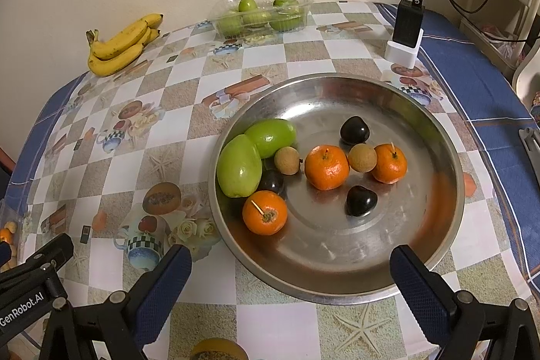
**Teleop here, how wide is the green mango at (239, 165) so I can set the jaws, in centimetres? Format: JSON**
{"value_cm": 3.9}

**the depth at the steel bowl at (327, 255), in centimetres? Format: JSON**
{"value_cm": 19.2}

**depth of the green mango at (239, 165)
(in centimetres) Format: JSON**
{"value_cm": 18.8}

